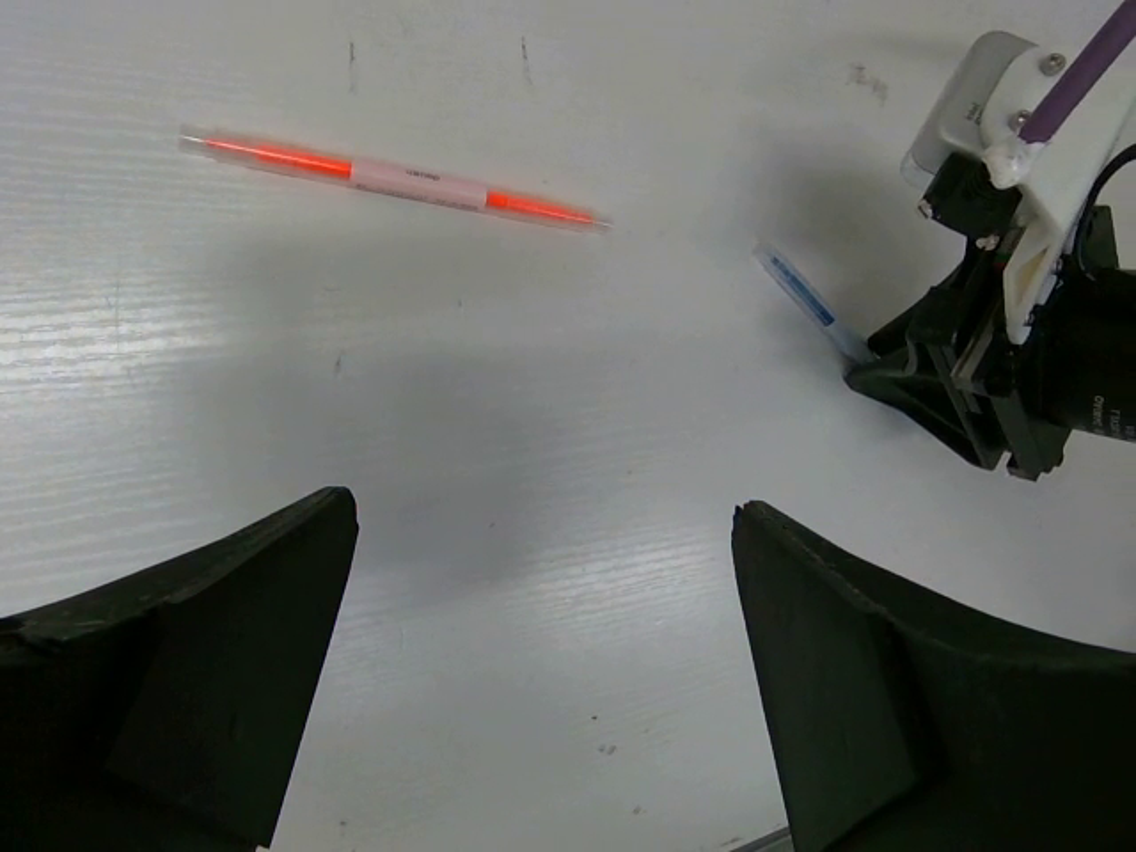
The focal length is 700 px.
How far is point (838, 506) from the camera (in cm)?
35.9
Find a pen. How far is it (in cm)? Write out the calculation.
Location: (361, 173)
Edge pixels: (179, 136), (607, 223)
Size in the image = sqrt((607 - 179)^2 + (223 - 136)^2) = 437 px
True size ≈ 15.3 cm
Distance from the camera = focal length * true size / size in the image = 700 * 15.3 / 437 = 24.5 cm
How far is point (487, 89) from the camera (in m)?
0.256
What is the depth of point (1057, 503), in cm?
43.6
